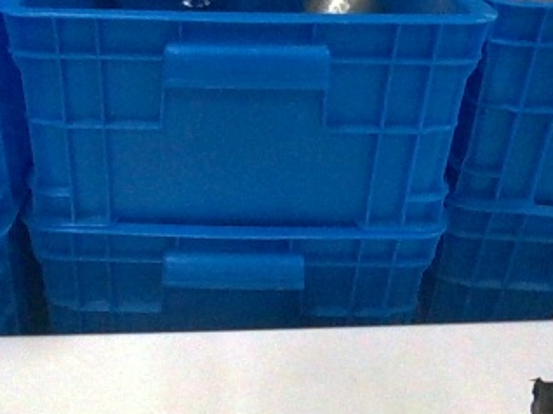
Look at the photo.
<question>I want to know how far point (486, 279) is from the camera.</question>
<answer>Approximately 0.602m.</answer>
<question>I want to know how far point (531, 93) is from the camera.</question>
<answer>Approximately 0.522m.</answer>
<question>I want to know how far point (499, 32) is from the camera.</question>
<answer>Approximately 0.499m.</answer>
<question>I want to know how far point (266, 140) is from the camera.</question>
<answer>Approximately 0.477m.</answer>
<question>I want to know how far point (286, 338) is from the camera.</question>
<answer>Approximately 0.490m.</answer>
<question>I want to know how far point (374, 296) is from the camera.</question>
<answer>Approximately 0.554m.</answer>
